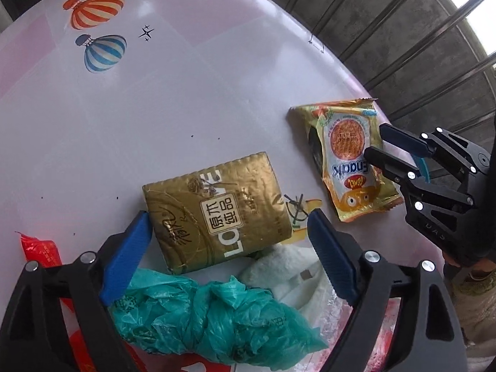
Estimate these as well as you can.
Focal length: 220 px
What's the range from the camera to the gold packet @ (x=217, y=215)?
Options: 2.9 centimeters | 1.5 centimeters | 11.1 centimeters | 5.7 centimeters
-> 11.1 centimeters
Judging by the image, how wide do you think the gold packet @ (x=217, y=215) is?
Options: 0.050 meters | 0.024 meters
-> 0.050 meters
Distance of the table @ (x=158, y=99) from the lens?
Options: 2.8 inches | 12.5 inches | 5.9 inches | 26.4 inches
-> 5.9 inches
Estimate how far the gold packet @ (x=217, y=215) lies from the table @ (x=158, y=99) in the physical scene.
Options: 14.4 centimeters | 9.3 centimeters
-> 9.3 centimeters
